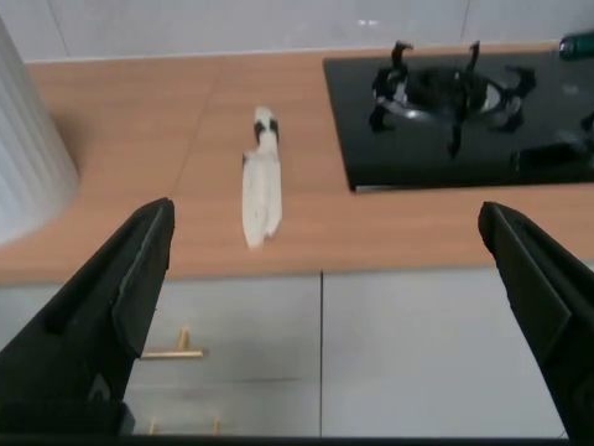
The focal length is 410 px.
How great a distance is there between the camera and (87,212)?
41.0cm

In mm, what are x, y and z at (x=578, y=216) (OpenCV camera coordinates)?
(281, -7, 398)

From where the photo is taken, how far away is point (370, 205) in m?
0.407

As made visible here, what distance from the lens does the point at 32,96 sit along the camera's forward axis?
376 mm

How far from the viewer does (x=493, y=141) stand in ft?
1.601

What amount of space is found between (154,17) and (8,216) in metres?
0.571

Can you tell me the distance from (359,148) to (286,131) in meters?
0.098

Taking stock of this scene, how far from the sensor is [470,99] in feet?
1.828

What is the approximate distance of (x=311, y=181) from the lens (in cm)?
43.6

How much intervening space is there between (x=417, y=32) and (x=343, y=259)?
0.664m

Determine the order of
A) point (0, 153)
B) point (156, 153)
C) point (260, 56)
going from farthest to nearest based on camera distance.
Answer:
point (260, 56), point (156, 153), point (0, 153)

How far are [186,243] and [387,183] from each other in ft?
0.704

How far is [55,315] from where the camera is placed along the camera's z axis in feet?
0.263

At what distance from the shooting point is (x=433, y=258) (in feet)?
1.206

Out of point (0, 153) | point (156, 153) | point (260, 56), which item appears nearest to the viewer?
point (0, 153)

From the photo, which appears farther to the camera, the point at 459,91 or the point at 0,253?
the point at 459,91

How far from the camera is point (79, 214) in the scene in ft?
1.337

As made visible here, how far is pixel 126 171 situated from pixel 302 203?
0.692 feet

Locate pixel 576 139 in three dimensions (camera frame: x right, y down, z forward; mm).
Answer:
(342, -103, 488)

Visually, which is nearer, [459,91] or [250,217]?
[250,217]

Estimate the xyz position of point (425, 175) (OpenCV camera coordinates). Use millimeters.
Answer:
(140, -52, 440)

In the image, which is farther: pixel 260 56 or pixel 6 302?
pixel 260 56
